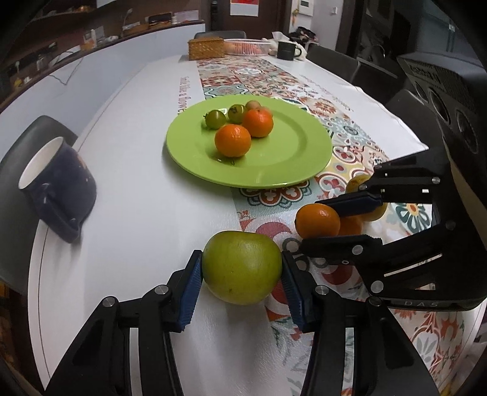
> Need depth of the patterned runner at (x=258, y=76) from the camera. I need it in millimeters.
Approximately 433 millimeters.
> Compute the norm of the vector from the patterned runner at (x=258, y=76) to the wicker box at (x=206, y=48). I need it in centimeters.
Approximately 38.6 centimeters.
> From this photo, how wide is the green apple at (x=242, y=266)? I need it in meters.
Approximately 0.046 meters.
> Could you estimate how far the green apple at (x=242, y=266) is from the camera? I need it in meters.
Approximately 0.093 meters.
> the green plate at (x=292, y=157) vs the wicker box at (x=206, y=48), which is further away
The wicker box.
